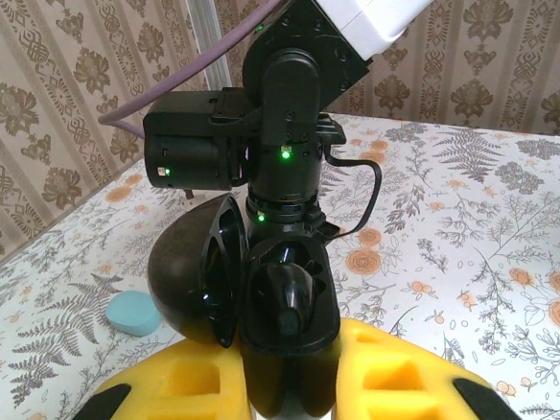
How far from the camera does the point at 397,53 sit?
660mm

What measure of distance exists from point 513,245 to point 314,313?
1.415 feet

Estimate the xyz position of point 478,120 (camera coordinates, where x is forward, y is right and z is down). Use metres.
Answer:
(0.668, 0.360, -0.163)

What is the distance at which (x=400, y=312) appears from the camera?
375 mm

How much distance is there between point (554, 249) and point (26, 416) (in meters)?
0.558

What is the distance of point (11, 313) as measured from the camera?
441mm

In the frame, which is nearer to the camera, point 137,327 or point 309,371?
point 309,371

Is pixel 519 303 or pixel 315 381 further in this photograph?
pixel 519 303

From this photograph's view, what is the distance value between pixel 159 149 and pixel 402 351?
225 mm

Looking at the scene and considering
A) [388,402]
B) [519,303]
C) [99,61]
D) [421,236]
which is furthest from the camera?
[99,61]

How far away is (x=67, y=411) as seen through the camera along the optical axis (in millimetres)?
342

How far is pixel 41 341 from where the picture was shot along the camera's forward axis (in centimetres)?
40.4

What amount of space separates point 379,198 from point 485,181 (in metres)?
0.150

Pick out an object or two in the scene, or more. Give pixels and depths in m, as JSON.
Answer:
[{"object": "charging case", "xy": [291, 375], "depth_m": 0.067}]

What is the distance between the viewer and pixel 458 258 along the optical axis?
0.416 m

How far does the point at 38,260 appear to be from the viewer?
1.665ft

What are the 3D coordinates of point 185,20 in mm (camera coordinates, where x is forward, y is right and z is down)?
(764, -196, -393)

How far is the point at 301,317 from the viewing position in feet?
0.223
